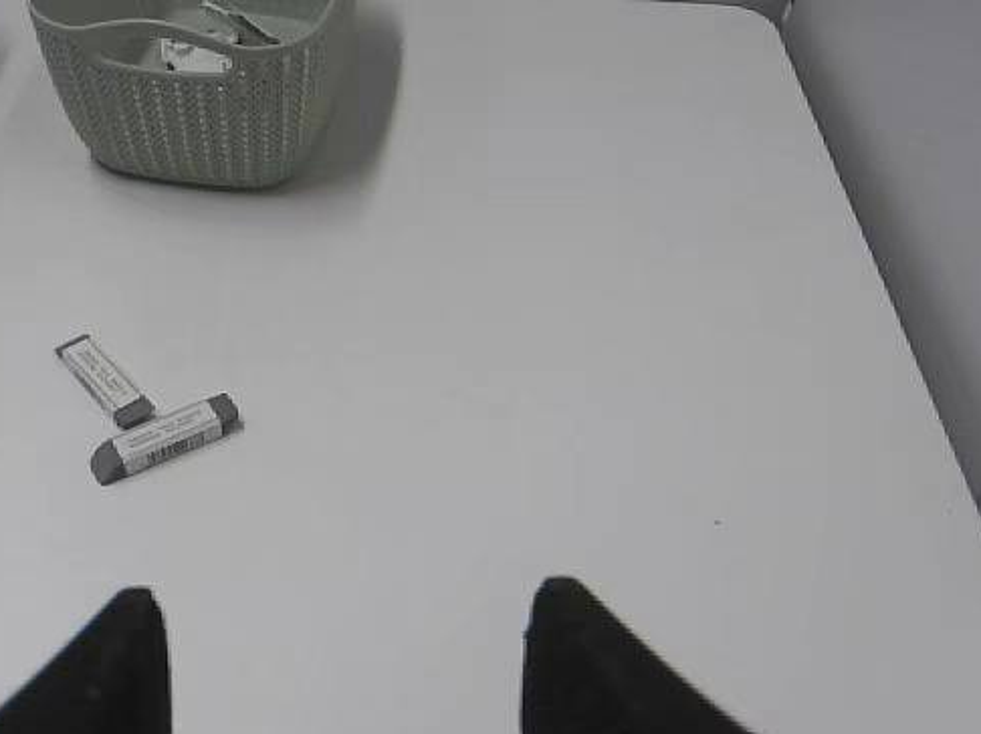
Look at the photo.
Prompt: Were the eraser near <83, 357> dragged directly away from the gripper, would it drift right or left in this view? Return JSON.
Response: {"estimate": "left"}

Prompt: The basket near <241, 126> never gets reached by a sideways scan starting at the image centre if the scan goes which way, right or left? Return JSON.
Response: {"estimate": "right"}

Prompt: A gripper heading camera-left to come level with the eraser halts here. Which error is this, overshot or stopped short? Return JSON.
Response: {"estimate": "stopped short"}

